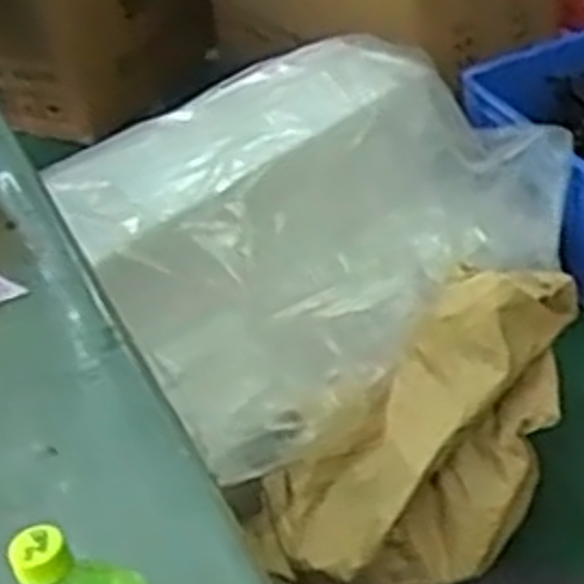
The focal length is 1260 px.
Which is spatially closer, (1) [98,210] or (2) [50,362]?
(2) [50,362]

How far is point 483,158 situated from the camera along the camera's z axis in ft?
7.056

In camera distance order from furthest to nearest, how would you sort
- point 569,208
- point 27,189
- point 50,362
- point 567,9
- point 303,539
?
point 567,9 > point 569,208 > point 303,539 > point 27,189 > point 50,362

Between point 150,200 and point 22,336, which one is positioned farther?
point 150,200

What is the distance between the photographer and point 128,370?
1112 millimetres

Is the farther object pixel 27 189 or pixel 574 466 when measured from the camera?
pixel 574 466

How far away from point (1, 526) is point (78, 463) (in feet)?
0.291

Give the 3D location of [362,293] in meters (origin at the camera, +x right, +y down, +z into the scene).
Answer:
(0.101, 0.002, 1.796)

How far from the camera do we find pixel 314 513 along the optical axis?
1635mm

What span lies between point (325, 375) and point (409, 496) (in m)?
0.276

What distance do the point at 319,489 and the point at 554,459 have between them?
1.325 feet

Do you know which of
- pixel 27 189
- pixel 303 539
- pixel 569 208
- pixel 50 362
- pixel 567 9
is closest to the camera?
pixel 50 362

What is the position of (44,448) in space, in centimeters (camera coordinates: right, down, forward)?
(-20.5, 13.0, 104.1)

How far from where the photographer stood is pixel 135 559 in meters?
0.929

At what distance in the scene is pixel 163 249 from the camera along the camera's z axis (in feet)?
6.251

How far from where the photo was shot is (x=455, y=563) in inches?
63.97

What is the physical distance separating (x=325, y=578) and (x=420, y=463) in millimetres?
193

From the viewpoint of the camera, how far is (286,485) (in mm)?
1666

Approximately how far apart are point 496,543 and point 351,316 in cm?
37.8

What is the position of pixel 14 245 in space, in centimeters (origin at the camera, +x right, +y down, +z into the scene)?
(-28.6, -4.8, 130.5)

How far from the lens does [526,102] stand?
2.339m

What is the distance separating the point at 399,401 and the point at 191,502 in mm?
676

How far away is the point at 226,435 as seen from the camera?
1.754 metres
